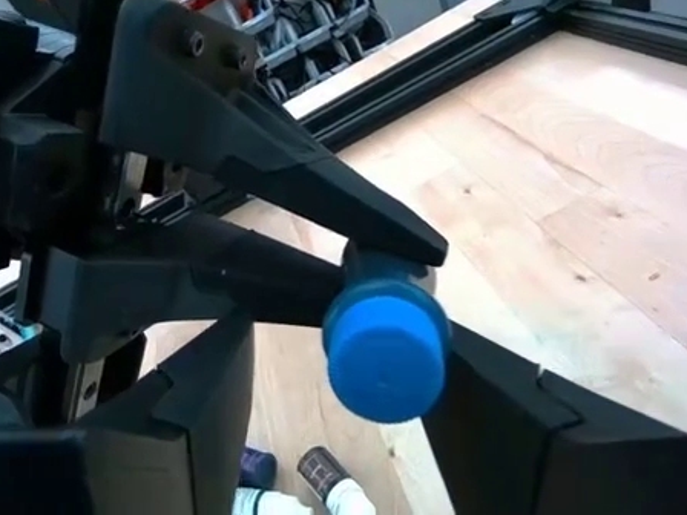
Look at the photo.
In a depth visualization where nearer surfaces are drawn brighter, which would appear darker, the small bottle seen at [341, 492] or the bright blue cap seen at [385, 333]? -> the small bottle
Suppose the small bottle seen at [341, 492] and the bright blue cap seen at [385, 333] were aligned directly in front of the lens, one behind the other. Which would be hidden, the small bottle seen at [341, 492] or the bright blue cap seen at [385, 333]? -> the small bottle
